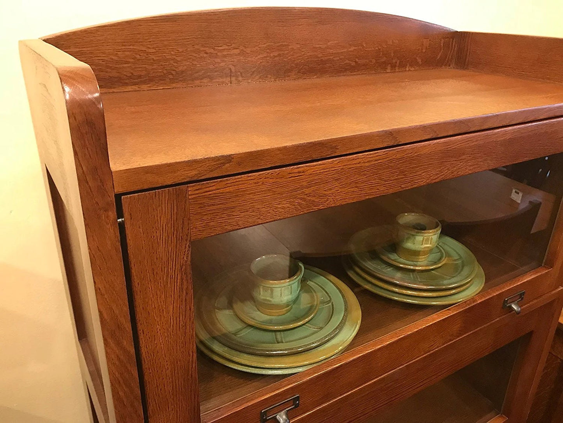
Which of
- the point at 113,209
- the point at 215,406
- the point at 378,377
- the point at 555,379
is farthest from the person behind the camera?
the point at 555,379

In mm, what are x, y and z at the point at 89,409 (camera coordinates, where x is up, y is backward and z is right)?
(-350, -812, -342)

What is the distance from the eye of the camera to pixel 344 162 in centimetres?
42

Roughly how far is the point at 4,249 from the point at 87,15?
0.35m

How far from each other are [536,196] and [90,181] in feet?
2.09

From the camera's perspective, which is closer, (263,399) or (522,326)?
(263,399)

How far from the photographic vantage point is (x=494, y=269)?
0.70 metres

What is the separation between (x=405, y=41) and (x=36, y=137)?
1.95 ft

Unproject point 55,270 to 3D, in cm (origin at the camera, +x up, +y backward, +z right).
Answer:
(-9, -71, -35)

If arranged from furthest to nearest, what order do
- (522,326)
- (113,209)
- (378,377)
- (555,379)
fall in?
(555,379) → (522,326) → (378,377) → (113,209)

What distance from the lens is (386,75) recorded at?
0.75 m

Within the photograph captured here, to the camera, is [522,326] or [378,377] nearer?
[378,377]

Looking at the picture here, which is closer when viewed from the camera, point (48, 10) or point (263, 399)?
point (263, 399)

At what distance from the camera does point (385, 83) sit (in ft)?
2.21

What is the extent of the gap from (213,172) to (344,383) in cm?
32

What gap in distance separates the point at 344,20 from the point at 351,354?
498mm

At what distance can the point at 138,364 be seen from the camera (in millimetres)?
389

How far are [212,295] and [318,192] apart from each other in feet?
0.56

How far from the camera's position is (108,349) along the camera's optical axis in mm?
363

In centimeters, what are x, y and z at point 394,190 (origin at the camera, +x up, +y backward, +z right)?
(2, -47, 12)

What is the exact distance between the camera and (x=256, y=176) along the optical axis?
0.38 m

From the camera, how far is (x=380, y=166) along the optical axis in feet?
1.46

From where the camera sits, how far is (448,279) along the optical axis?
66cm
